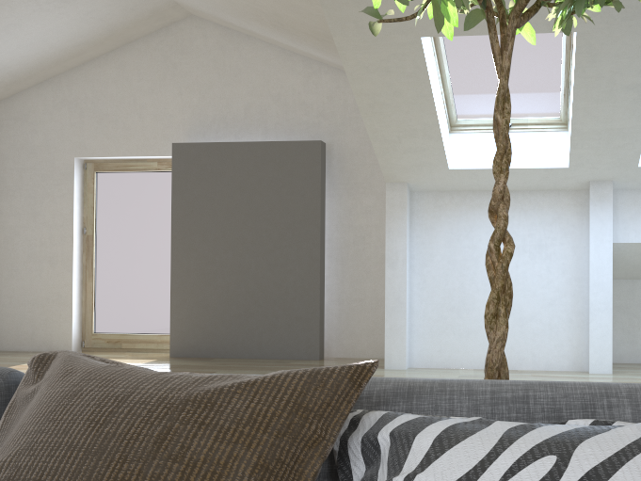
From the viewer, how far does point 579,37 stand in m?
5.48

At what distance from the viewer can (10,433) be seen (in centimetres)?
122

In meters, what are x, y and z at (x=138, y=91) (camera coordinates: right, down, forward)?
(-1.96, -1.62, 9.53)

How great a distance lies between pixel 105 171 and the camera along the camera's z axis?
9.80 m

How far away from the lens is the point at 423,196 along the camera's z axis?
25.6ft

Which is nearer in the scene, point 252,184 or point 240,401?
point 240,401

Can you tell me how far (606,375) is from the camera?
703 centimetres

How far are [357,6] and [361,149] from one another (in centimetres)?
338

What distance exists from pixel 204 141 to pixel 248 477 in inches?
334

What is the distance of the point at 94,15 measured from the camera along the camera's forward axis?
8.74 meters

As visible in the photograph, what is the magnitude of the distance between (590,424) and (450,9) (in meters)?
0.82

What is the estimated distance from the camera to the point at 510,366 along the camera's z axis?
750 centimetres

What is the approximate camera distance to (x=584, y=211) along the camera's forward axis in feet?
24.2

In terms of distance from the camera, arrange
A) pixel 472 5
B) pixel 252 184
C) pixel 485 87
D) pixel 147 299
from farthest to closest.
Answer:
pixel 147 299 → pixel 252 184 → pixel 485 87 → pixel 472 5

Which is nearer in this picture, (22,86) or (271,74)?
(271,74)

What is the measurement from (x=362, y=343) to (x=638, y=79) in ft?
13.5

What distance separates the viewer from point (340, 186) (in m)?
8.89

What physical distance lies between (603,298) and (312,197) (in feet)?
10.2

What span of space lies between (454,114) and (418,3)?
75.5 inches

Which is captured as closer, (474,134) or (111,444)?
(111,444)

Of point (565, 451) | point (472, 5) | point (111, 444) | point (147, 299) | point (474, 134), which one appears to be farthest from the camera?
point (147, 299)

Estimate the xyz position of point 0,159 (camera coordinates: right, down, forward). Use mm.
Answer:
(-3550, -898, 9933)

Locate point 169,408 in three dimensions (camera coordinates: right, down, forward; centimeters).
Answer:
(-19, 21, 106)
